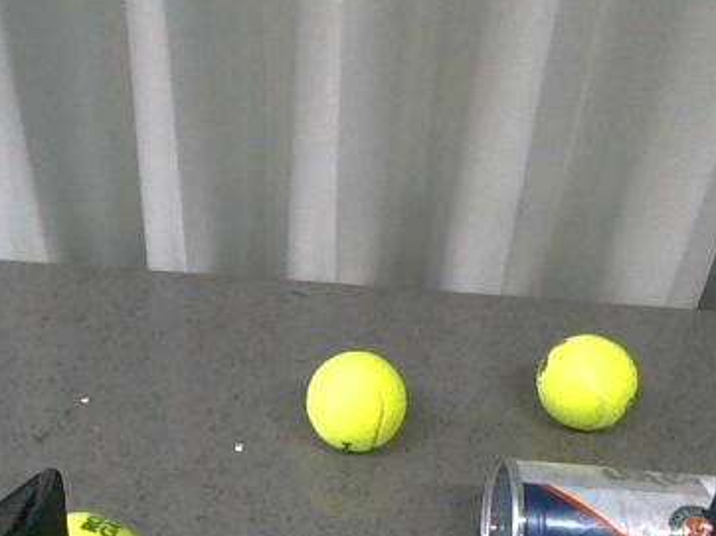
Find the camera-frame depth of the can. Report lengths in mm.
386
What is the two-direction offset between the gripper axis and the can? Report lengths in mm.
right: 122 and down: 207
